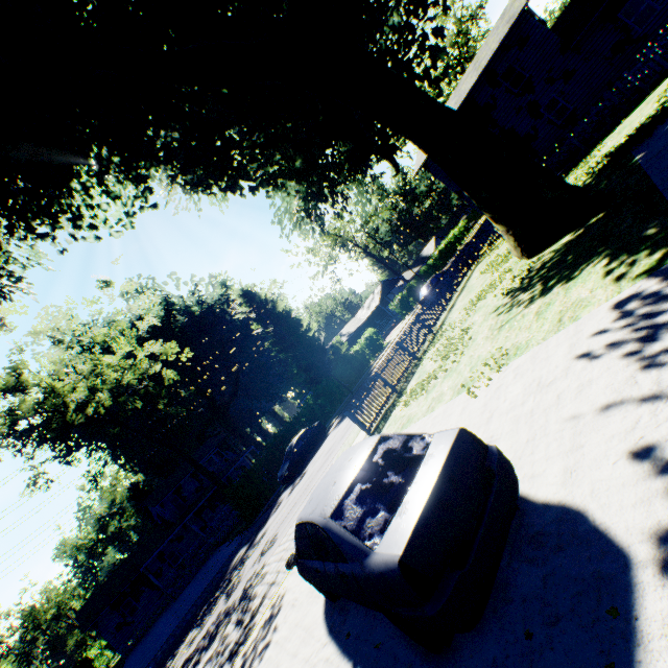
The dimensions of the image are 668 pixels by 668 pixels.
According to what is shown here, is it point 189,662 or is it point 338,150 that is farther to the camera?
point 338,150

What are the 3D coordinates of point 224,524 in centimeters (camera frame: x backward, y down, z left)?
(-3544, 2021, 1157)

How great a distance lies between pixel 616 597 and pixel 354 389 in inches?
1148

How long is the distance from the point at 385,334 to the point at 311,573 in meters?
57.3

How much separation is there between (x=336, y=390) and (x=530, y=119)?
2602 centimetres

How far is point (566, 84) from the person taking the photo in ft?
68.0

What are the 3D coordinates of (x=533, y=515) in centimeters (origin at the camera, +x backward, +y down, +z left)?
(-352, 191, -211)

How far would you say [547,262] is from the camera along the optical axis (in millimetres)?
9570

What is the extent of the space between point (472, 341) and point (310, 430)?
1651cm

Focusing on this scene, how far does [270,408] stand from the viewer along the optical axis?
67.1 m

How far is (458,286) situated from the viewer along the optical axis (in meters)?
21.7

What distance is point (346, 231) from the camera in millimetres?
69688

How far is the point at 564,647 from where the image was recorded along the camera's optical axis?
243 cm

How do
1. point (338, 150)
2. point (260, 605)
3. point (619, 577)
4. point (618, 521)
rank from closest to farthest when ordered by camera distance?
point (619, 577)
point (618, 521)
point (260, 605)
point (338, 150)

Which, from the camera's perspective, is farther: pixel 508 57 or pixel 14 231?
pixel 508 57

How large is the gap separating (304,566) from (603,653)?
4045 mm

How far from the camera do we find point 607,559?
2.61 metres

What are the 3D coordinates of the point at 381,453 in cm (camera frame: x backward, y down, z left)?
(-417, 149, -59)

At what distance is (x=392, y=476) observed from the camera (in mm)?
3732

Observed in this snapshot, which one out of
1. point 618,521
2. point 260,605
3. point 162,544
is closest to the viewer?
point 618,521

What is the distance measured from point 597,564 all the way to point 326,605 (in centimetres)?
494

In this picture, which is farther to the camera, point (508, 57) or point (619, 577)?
point (508, 57)

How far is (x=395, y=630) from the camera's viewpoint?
4.01m
